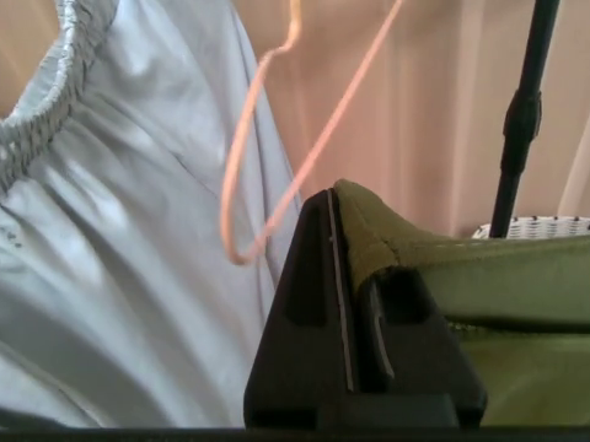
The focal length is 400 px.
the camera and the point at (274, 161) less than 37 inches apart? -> Yes
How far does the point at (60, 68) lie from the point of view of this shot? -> 8.5 inches
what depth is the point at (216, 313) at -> 15.2 inches
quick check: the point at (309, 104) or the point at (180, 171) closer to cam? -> The point at (180, 171)
